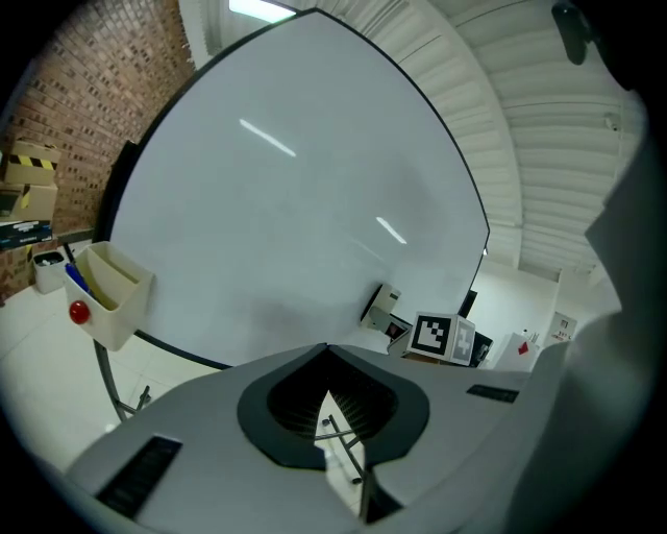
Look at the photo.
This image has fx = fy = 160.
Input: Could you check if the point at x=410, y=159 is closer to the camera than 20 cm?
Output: no
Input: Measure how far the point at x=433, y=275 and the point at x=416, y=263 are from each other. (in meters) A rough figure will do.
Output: 0.12 m
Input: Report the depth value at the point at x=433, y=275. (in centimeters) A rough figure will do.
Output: 47 cm
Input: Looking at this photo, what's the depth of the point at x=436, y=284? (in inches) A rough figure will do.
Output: 20 in
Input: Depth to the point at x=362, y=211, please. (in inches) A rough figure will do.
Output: 12 in
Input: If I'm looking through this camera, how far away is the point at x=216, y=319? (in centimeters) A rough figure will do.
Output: 24 cm
